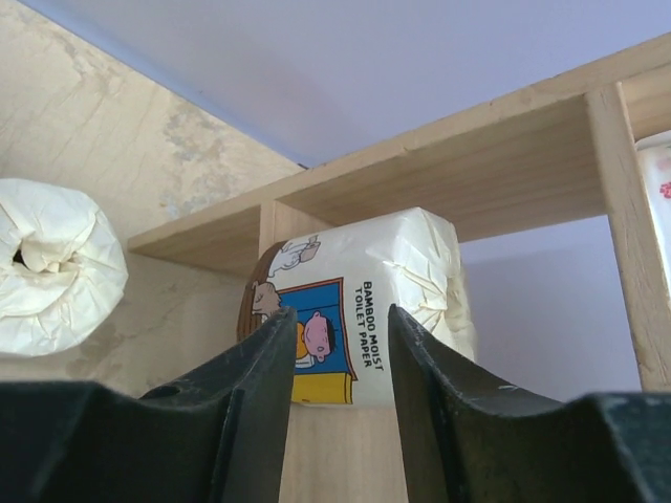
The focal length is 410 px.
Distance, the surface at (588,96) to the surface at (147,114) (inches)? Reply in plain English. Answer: The Euclidean distance from the surface at (588,96) to the surface at (147,114) measures 17.7 inches.
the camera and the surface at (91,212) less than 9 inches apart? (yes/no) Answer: no
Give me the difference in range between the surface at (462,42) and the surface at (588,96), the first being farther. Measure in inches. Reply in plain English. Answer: Seen from the camera, the surface at (462,42) lies further off than the surface at (588,96) by about 10.6 inches.
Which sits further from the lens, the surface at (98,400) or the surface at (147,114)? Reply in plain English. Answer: Of the surface at (147,114) and the surface at (98,400), the one sitting further away is the surface at (147,114).
